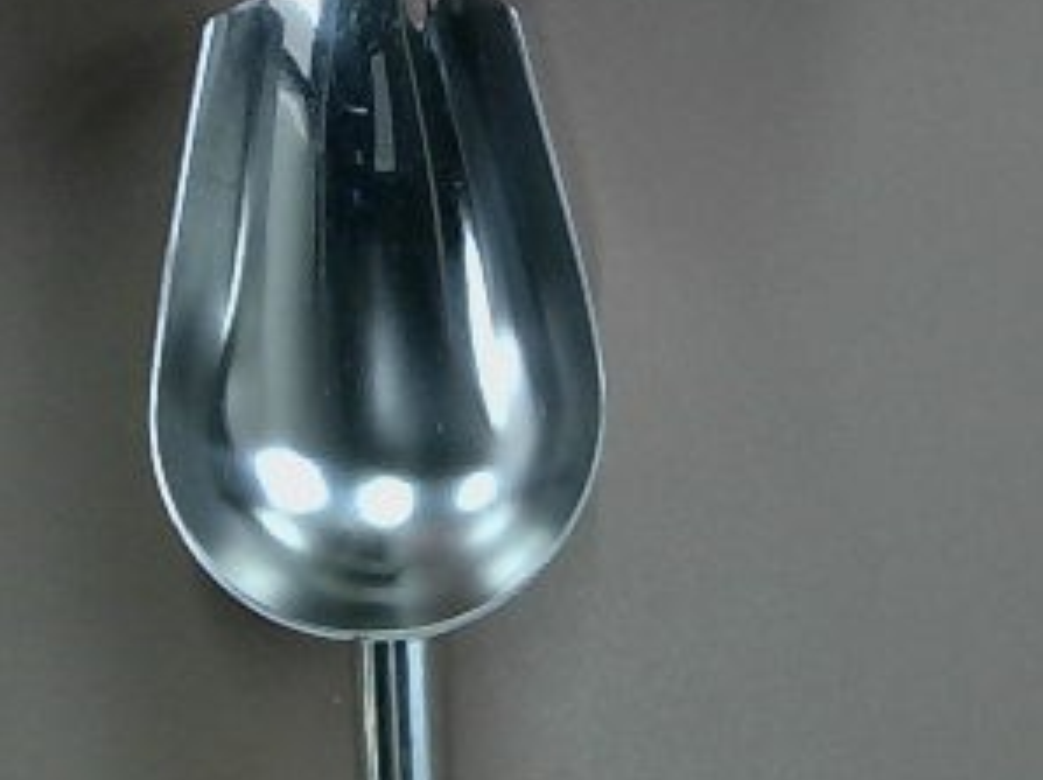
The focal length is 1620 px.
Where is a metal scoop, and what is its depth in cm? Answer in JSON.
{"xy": [372, 362], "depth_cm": 35.0}
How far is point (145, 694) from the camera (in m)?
0.392
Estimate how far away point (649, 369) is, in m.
0.381
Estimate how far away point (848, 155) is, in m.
0.373
